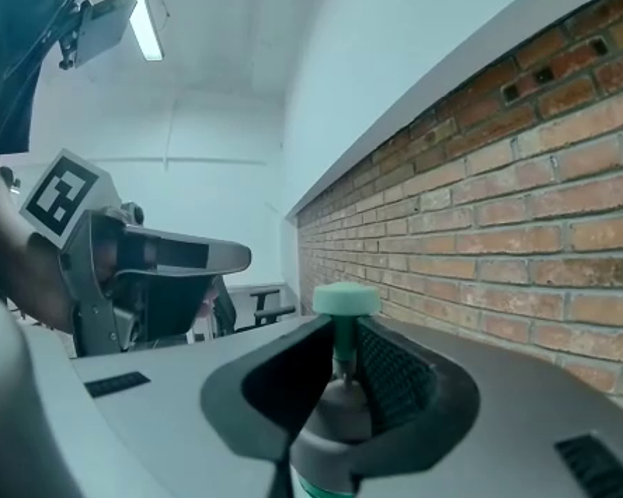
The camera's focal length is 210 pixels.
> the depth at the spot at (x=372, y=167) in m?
The camera is 0.77m from the spot at (x=372, y=167).
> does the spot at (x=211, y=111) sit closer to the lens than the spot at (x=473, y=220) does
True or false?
false
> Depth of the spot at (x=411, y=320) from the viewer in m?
Roughly 0.60m.
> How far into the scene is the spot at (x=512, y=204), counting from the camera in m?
It's 0.28m away.
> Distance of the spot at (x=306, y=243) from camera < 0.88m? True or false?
false
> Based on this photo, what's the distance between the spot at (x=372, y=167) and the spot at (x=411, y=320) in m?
About 0.58m apart.
